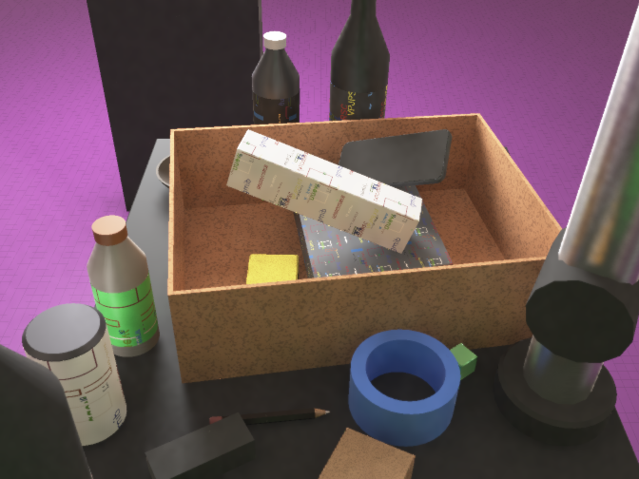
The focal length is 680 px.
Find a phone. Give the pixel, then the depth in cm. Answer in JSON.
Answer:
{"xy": [400, 158], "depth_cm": 79.8}

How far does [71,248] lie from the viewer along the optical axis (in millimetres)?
2310

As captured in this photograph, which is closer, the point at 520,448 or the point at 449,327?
the point at 520,448

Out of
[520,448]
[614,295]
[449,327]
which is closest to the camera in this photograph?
[614,295]

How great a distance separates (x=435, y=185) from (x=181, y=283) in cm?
40.1

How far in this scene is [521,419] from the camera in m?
0.633

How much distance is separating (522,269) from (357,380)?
0.647 feet

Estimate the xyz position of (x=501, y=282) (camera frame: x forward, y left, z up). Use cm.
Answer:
(67.2, -18.1, -4.3)

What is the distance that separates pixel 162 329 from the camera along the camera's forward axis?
745 mm

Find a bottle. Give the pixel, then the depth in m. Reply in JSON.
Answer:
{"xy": [123, 288], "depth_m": 0.656}

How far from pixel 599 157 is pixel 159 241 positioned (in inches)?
21.76

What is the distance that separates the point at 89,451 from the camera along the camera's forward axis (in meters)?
0.624

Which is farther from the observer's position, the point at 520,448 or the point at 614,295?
the point at 520,448

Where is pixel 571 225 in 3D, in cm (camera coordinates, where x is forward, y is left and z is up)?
(54.2, -20.3, 1.1)

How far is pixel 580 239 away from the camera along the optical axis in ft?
1.739

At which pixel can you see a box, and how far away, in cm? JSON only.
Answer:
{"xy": [324, 191], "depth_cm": 70.6}

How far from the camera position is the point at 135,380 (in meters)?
0.689

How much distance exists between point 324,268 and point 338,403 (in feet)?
0.467

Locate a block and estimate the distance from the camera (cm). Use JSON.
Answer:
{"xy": [203, 451], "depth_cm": 59.3}

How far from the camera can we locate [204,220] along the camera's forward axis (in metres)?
0.895

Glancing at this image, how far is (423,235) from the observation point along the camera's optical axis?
76.1cm
